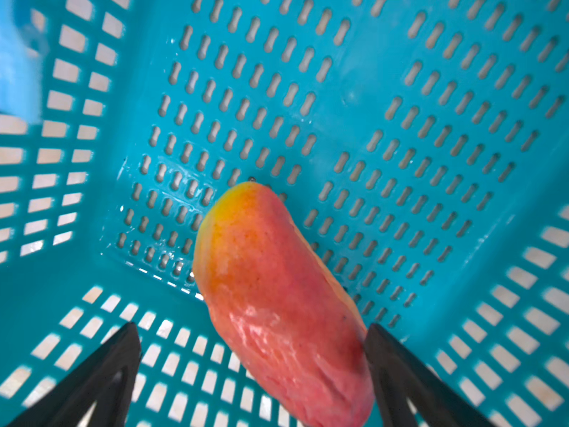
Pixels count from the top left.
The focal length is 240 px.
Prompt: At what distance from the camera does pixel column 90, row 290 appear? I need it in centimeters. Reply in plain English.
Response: The range from the camera to pixel column 90, row 290 is 12.7 cm.

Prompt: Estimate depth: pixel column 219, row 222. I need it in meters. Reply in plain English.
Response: The distance from the camera to pixel column 219, row 222 is 0.100 m.

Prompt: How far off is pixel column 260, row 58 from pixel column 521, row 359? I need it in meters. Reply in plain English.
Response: Measured point to point, pixel column 521, row 359 and pixel column 260, row 58 are 0.169 m apart.

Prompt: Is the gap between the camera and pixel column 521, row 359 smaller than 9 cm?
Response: nope

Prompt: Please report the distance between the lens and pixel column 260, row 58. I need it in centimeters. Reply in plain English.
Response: Measured from the camera, pixel column 260, row 58 is 11.0 cm away.

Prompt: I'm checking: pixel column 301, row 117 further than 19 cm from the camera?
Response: nope

